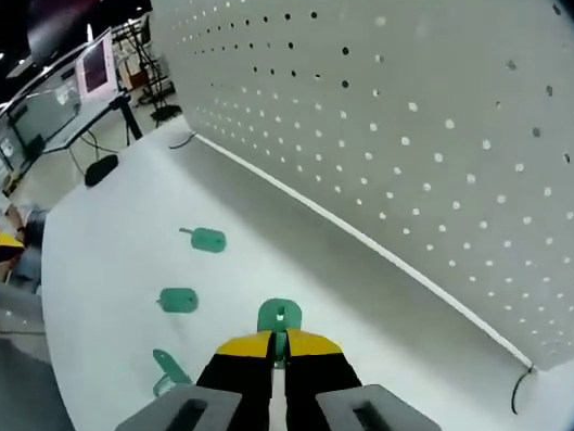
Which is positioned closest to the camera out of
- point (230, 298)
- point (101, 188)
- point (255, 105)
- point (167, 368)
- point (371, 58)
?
point (371, 58)

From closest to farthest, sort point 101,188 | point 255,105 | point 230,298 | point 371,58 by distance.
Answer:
point 371,58 → point 230,298 → point 255,105 → point 101,188

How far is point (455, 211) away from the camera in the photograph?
0.432 ft

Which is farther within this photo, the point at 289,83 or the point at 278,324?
the point at 289,83

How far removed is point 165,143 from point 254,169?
10.07 inches

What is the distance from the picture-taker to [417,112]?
11.5 centimetres

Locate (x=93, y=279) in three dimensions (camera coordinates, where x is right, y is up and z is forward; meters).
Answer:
(-0.265, -0.086, 0.223)

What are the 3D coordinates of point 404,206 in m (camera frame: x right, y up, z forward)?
(0.095, 0.008, 0.170)

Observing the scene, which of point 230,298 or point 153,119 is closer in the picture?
point 230,298

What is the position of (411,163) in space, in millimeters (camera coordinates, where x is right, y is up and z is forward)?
(88, 37, 141)

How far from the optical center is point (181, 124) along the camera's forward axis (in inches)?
19.17

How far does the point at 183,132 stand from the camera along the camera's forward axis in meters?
0.450

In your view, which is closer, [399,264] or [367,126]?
[367,126]

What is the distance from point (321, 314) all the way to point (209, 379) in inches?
5.79

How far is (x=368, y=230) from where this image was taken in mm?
222

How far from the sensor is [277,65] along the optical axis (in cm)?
17.1

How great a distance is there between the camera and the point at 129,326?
184 mm

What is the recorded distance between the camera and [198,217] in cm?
27.8

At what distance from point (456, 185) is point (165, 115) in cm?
333.8

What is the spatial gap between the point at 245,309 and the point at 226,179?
0.634ft

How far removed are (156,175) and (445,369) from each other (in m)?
0.484

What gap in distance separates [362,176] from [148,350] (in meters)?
0.262

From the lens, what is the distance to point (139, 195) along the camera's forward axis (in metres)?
0.324
